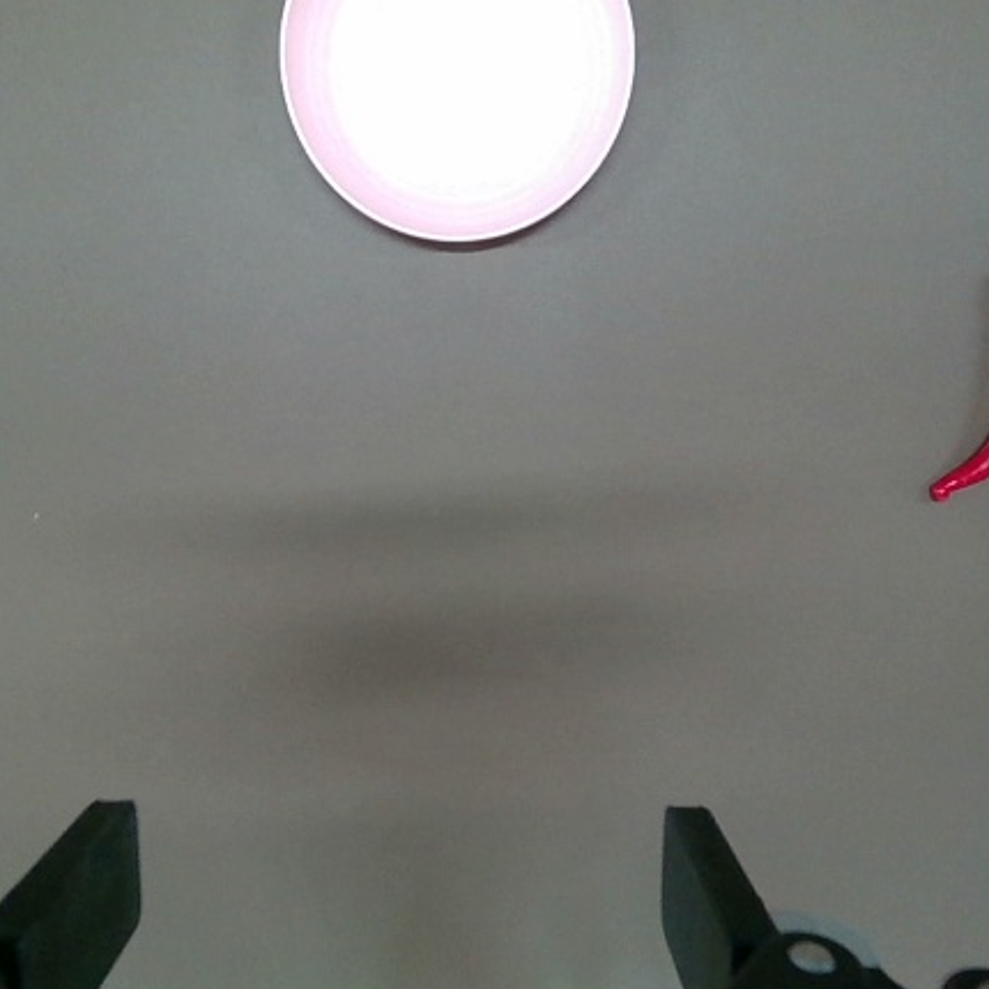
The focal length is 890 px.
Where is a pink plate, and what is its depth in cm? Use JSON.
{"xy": [456, 56], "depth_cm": 50.5}
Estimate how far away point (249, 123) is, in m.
0.521
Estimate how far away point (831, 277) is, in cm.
53.9
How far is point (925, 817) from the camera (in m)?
0.609
